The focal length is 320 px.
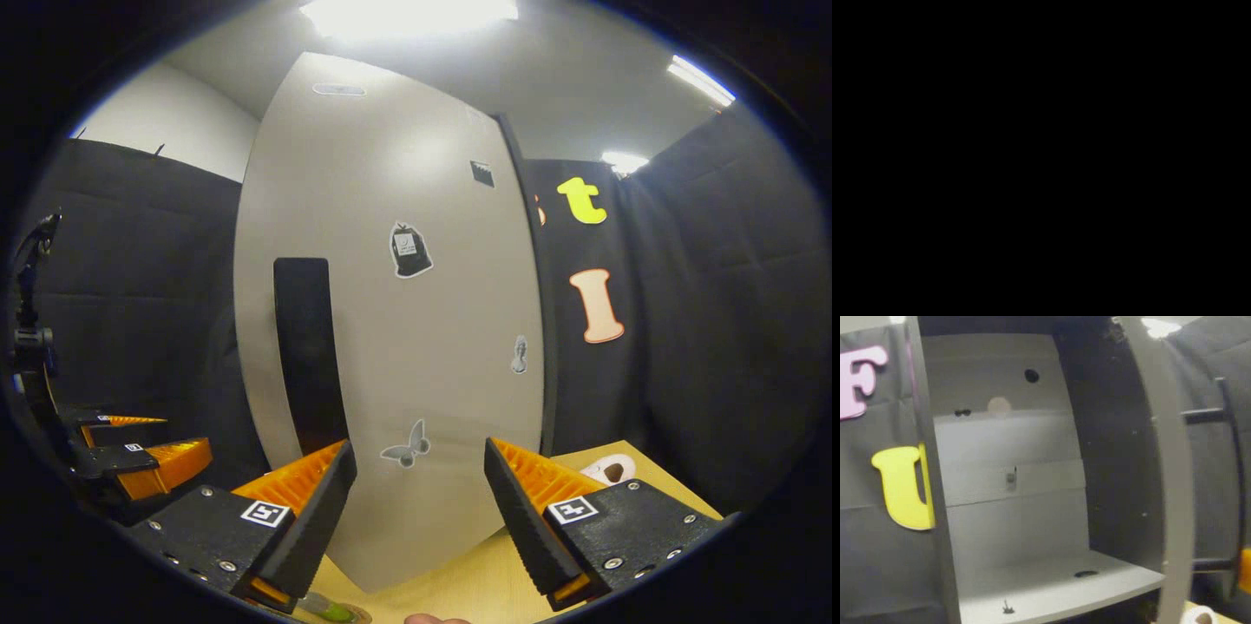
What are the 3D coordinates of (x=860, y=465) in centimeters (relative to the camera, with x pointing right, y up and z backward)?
(-59.5, 2.7, -87.3)

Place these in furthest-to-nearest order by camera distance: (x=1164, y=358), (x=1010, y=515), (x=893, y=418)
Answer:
(x=893, y=418) > (x=1010, y=515) > (x=1164, y=358)

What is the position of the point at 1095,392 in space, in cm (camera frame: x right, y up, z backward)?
(12.3, 19.6, -68.3)

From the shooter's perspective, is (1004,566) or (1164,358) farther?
(1004,566)

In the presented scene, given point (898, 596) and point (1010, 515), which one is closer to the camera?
point (1010, 515)

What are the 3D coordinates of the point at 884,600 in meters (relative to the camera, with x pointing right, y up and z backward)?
(-0.482, -0.477, -0.794)

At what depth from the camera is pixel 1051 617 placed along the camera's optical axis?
0.411 metres

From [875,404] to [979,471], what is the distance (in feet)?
1.920

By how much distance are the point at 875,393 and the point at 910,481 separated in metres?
0.404

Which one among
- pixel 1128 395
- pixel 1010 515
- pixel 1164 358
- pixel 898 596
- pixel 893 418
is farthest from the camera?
pixel 893 418

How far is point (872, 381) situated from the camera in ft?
3.182

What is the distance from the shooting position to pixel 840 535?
30.77 inches

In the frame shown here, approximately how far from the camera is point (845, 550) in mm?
778

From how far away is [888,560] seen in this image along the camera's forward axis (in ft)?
2.725

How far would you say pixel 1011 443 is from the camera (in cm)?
70.6

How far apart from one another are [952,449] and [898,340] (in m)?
0.765

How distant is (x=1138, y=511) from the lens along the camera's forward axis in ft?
1.937

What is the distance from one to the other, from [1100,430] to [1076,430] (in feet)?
0.341

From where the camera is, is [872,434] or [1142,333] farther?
[872,434]

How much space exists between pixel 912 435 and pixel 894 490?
22.6cm

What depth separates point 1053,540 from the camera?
72.2 cm

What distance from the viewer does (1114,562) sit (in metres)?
0.630

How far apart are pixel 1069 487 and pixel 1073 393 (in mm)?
267
